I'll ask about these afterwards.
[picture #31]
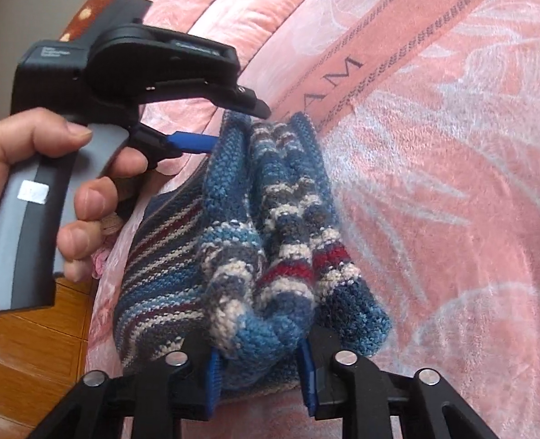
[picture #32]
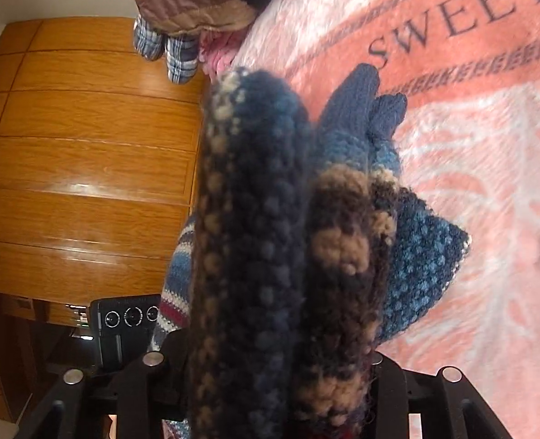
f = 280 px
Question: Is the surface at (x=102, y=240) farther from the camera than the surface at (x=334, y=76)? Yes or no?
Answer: yes

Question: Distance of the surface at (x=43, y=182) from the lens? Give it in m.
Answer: about 1.362 m

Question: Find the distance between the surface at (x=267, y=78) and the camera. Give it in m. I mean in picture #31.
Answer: about 0.382 m

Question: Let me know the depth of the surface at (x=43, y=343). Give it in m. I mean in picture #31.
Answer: about 1.295 m

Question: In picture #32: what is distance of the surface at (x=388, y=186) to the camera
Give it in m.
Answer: about 0.084 m

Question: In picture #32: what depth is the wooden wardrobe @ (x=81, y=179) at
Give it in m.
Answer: about 1.492 m

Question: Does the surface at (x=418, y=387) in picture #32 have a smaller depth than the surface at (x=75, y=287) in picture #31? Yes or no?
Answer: yes

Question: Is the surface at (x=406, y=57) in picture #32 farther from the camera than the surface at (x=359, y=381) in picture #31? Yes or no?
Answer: yes

